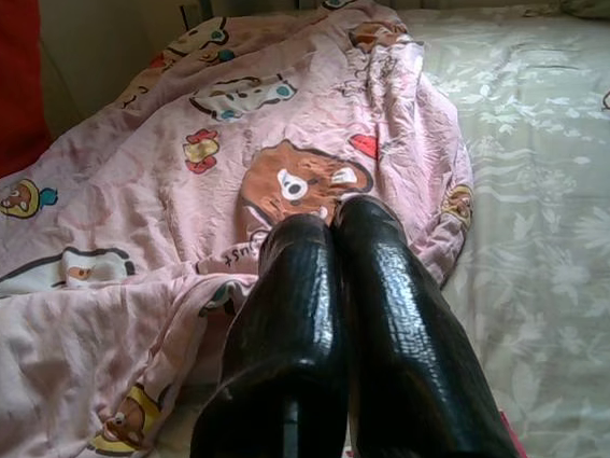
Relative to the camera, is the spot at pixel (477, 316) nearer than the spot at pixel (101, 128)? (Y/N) Y
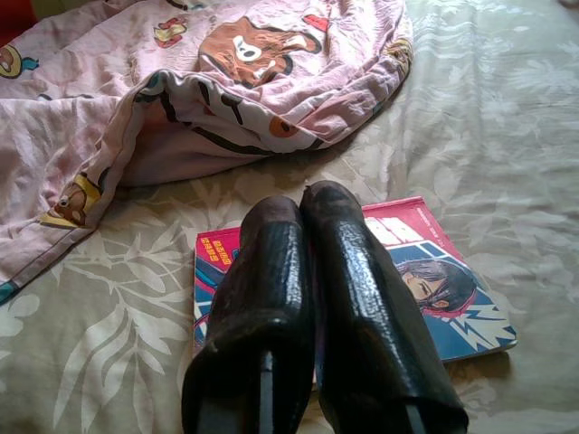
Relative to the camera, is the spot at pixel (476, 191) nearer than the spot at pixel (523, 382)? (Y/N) N
